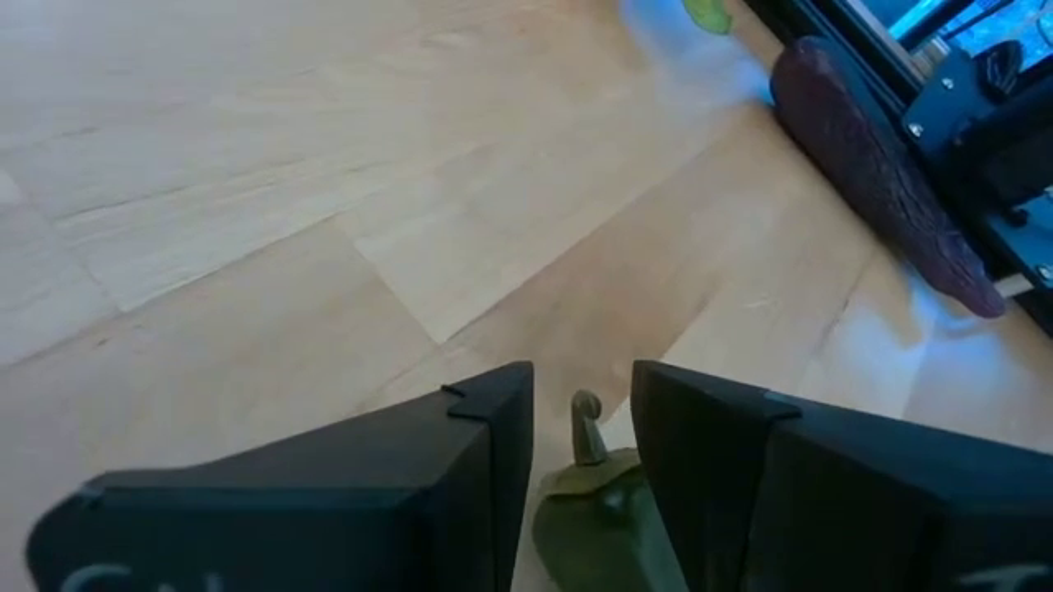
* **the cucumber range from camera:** 12.2 cm
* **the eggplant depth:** 26.5 cm
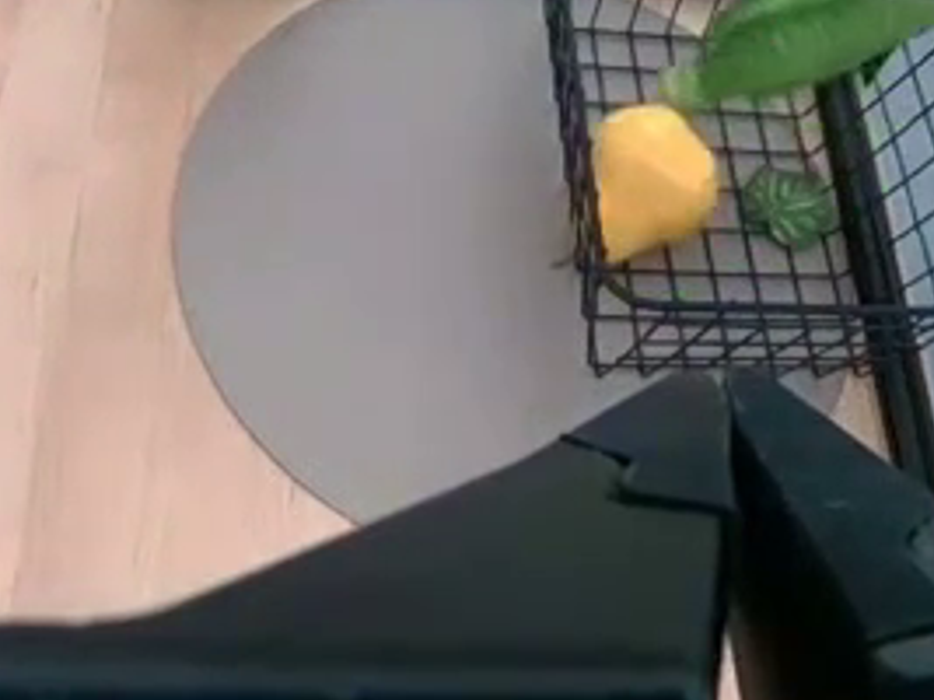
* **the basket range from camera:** 70.7 cm
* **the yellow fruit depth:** 59.0 cm
